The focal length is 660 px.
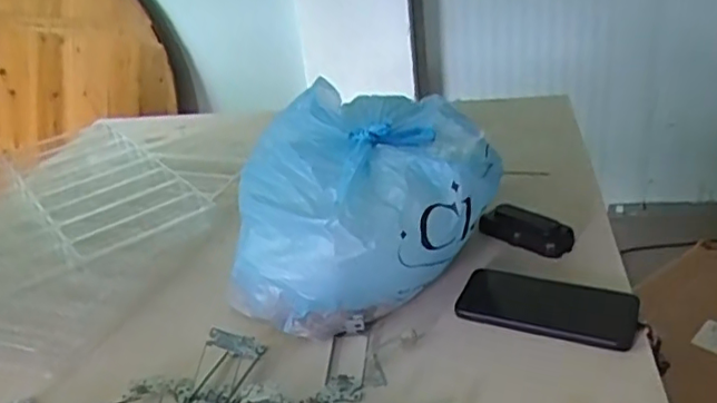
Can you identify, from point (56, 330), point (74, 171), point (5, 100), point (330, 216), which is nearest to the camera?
point (330, 216)

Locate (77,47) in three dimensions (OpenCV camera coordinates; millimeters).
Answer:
(-824, -452, 1931)

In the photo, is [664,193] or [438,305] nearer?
[438,305]

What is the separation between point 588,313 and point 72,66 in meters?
1.763

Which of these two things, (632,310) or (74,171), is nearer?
(632,310)

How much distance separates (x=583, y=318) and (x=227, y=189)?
1.770 feet

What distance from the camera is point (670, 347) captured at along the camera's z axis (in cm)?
108.9

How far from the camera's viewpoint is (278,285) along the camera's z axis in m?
0.640

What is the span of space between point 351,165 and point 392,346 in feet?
0.598

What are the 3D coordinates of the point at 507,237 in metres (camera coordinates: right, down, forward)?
(0.175, 0.043, 0.777)

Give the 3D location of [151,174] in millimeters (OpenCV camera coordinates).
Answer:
(-292, -39, 933)

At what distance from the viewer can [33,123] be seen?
1.969 m

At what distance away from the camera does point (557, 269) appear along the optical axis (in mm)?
715

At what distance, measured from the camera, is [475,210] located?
63.2 centimetres

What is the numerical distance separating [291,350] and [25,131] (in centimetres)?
162.9

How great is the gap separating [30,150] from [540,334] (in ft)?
5.760

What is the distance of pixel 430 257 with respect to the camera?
0.627 m

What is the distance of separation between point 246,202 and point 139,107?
1.462 metres

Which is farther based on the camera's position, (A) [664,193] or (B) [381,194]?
(A) [664,193]

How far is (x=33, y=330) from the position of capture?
0.700 m

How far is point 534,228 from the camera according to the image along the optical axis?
755mm

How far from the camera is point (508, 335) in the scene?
0.637 metres

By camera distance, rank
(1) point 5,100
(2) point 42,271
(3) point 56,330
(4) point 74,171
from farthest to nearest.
(1) point 5,100 > (4) point 74,171 > (2) point 42,271 > (3) point 56,330
